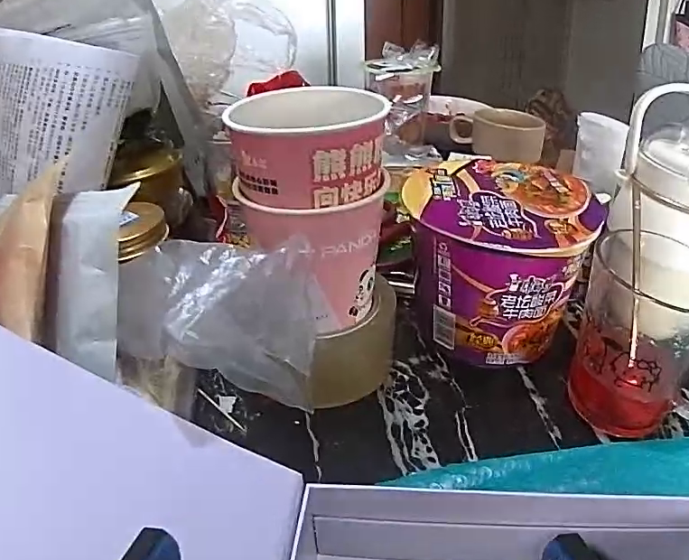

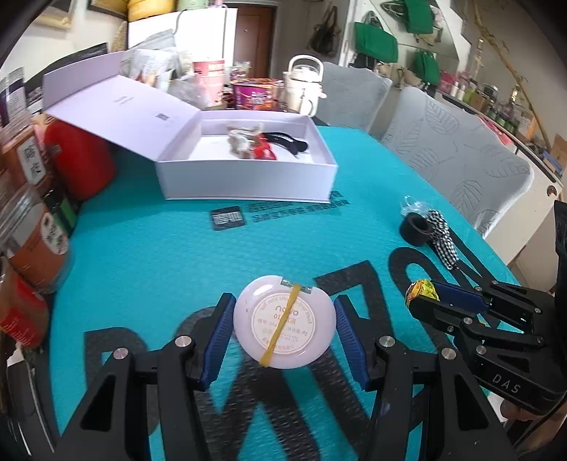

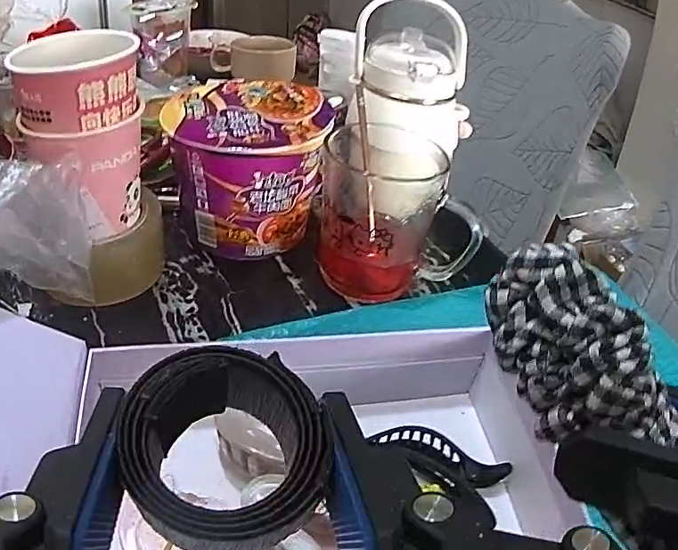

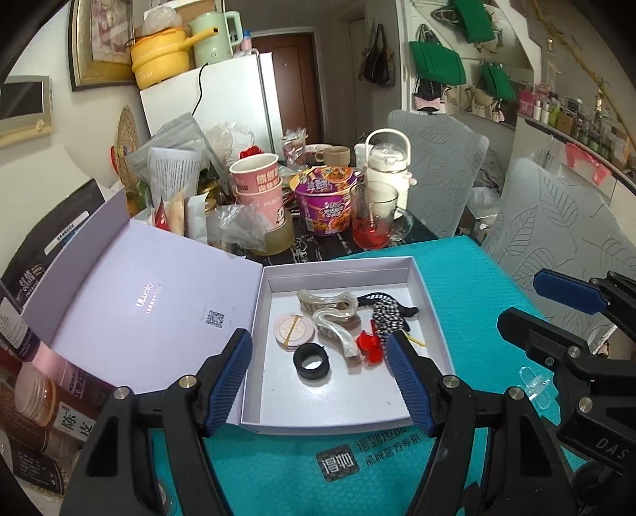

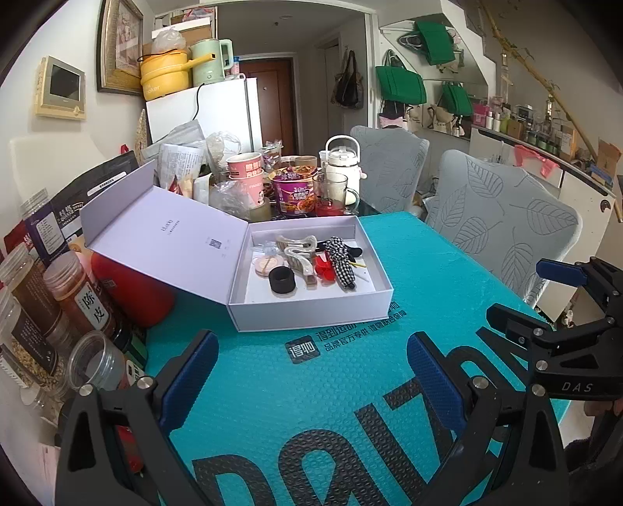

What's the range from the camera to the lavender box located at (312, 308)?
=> 30.8 centimeters.
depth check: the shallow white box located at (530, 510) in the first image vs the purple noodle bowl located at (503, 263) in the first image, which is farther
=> The purple noodle bowl.
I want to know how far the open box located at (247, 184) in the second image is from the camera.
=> 26.4 centimeters.
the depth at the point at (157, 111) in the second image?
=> 28.0 centimeters.
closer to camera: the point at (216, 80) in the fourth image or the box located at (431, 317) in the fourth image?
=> The box located at (431, 317) in the fourth image.
